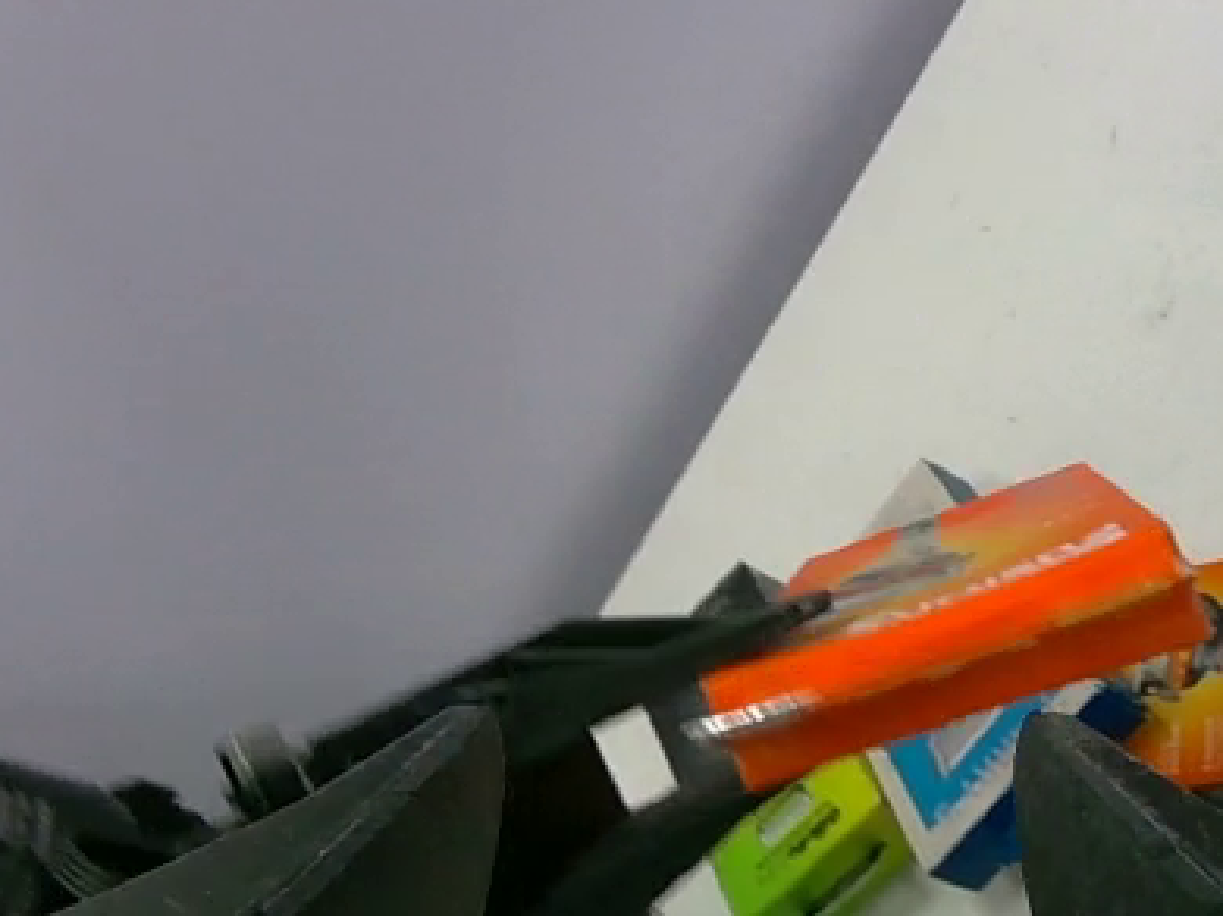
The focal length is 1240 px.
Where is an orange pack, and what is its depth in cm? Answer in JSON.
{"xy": [1048, 581], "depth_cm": 23.9}
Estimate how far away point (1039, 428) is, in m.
0.655
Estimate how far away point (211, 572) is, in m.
0.741
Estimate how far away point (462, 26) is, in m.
0.710
